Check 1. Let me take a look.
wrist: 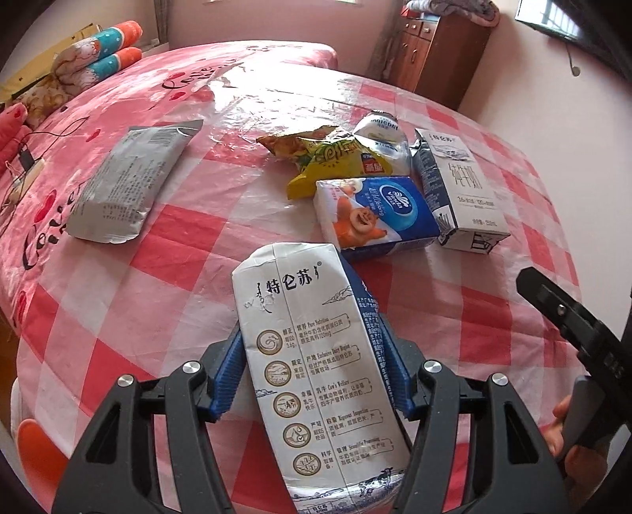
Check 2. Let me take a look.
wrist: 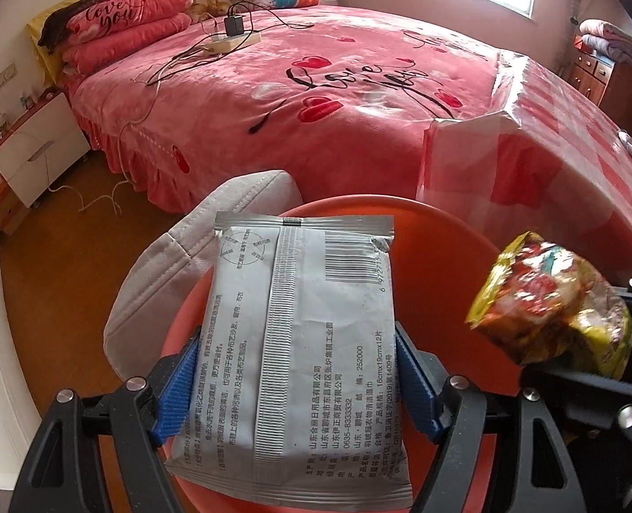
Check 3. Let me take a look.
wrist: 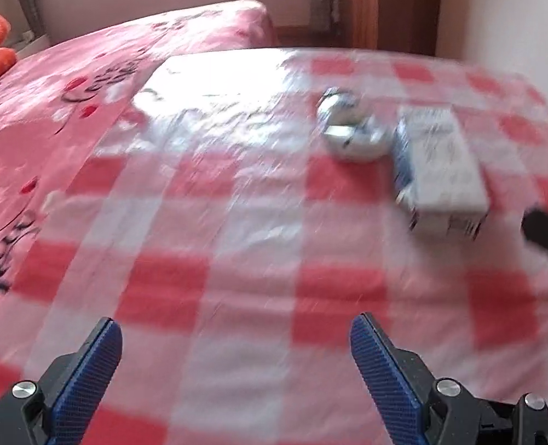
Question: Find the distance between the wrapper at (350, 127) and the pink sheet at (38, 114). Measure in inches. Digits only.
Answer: 31.2

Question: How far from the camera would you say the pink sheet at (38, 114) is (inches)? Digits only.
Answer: 26.4

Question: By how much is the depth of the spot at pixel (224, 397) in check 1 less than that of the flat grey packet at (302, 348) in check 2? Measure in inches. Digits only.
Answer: 0.9

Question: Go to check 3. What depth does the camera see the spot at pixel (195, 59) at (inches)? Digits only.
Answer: 17.9

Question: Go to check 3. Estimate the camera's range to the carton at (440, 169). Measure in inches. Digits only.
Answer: 8.7

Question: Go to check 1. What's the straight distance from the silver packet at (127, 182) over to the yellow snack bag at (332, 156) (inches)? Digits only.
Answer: 6.3

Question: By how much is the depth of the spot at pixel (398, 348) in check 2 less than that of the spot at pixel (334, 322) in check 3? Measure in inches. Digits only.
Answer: 3.4

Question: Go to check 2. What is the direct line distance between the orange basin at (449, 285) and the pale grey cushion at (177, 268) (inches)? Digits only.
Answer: 8.0

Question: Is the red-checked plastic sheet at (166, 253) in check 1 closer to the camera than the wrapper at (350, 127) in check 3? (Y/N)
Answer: Y

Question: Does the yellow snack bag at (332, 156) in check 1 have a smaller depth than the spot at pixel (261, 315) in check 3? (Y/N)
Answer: Y

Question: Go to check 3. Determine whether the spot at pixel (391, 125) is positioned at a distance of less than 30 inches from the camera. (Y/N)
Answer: Y

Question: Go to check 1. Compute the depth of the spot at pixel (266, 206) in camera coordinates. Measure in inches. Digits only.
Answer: 6.5

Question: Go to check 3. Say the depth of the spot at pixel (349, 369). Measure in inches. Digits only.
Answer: 6.5

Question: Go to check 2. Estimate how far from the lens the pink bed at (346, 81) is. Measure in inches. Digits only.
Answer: 13.9

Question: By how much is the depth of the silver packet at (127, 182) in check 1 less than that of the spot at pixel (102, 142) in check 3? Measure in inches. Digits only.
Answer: 7.4

